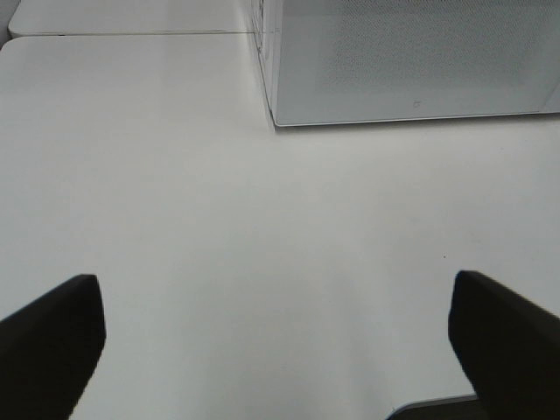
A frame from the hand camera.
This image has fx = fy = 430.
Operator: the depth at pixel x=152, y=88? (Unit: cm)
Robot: About 56.5 centimetres.
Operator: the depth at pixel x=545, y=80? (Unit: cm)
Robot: About 50.4 centimetres.
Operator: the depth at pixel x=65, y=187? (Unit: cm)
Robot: About 44.4 centimetres.
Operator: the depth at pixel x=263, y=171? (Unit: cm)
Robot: About 47.6 centimetres.
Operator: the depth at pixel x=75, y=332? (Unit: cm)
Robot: About 10.5 centimetres.
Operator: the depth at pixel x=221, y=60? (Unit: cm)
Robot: About 61.8 centimetres.
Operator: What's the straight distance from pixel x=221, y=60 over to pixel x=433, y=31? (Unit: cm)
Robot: About 29.9 centimetres.
